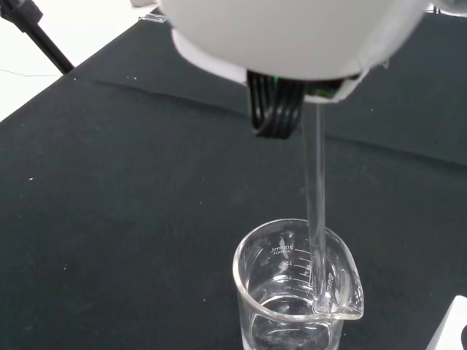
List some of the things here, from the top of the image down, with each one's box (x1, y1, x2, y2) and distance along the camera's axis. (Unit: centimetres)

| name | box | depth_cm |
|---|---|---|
| black tripod | [0, 0, 74, 74] | 57.0 |
| clear glass beaker | [233, 219, 363, 350] | 28.9 |

